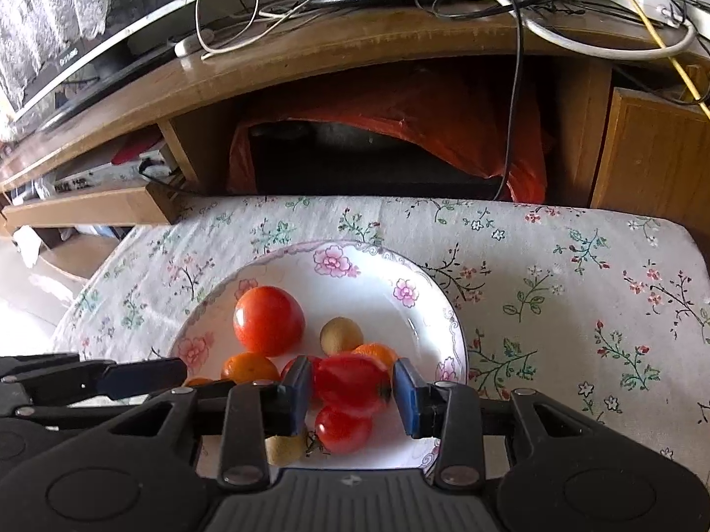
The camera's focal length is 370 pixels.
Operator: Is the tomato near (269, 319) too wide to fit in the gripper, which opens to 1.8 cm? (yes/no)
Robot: yes
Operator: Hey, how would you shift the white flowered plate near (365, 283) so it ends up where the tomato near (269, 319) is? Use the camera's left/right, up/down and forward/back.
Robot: 5.7 cm to the left, 2.1 cm down, 2.8 cm back
